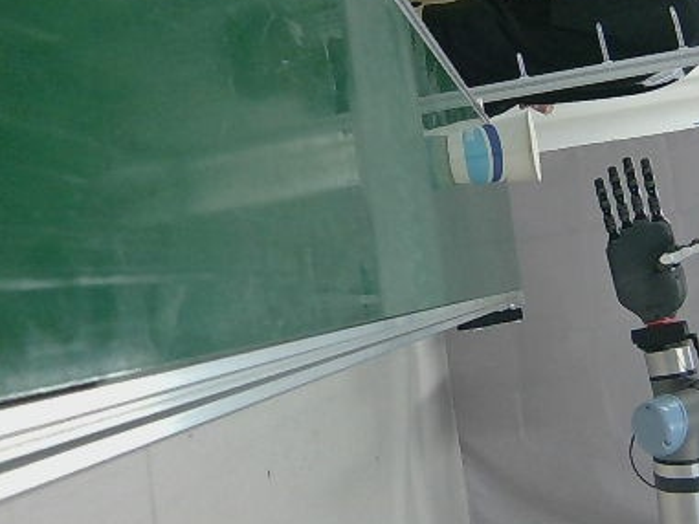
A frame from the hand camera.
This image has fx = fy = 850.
Input: Calculate the distance from the point at (316, 52) to the cup at (487, 152). [cm]
Output: 47.1 cm
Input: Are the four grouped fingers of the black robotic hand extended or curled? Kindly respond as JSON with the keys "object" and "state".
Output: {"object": "fingers of the black robotic hand", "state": "extended"}
Input: Quick sanity check: the cup at (487, 152) more than 60 cm out from the camera? Yes or no?
Output: yes
Input: Estimate the distance between the camera and the point at (586, 149). [cm]
Output: 162.4 cm
Input: How far into the scene is the point at (521, 303), counting from the camera (cm)?
Output: 137.1 cm
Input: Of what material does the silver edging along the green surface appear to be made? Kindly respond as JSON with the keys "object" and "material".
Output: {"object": "silver edging", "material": "metal"}
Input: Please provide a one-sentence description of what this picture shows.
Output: The picture, which appears to be turned on its side, shows a pale cup with blue bands at the end of a glossy green surface, with a dark robotic hand on an arm beyond it.
